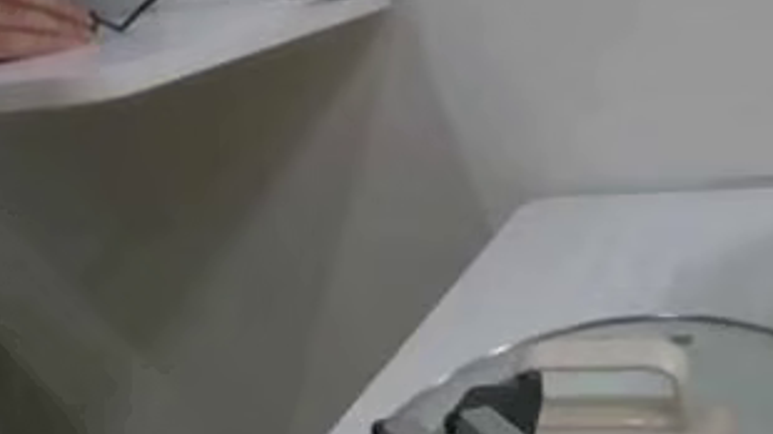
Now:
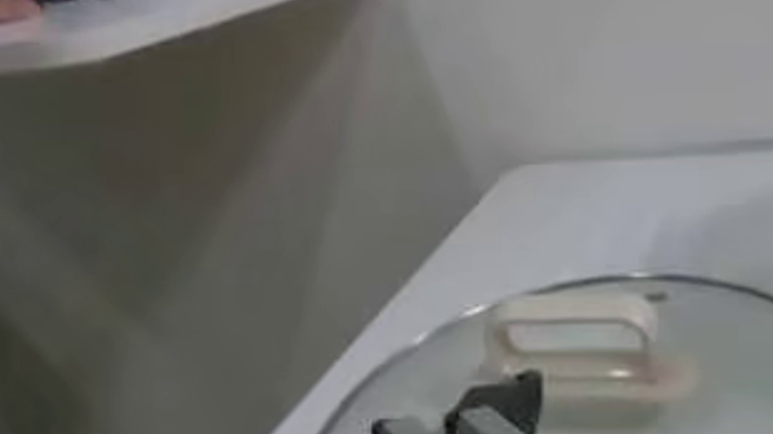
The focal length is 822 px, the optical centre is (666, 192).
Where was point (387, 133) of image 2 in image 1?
[401, 166]
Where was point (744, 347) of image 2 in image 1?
[772, 392]
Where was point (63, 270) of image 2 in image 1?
[70, 301]
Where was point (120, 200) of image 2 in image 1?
[130, 232]
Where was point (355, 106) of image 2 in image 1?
[369, 138]
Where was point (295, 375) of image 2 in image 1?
[302, 409]
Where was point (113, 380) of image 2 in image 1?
[117, 413]
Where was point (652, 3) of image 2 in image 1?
[669, 38]
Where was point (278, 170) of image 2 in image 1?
[289, 203]
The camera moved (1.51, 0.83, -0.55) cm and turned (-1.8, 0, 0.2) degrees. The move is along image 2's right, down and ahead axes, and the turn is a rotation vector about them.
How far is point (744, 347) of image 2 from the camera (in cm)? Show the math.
Match in image 1: (772, 392)
Lens distortion: small
Corrected for the turn = (772, 392) rotated by (1.8, 0, -0.2) degrees = (772, 364)
Shift in x = 772 - 744 = 28 px
Pixels from centre = 772 - 666 = 106 px
Depth = (focal length · move right - pixels from centre · move ahead) / shift = (822 · 1.51 - 106 · (-0.55)) / 28 = (1241.22 - (-58.3)) / 28 = 1299.52 / 28 = 46.4 cm
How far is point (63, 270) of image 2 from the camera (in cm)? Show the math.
Match in image 1: (70, 301)
Lens distortion: too large to triangulate
Estimated depth ≈ 94.1 cm
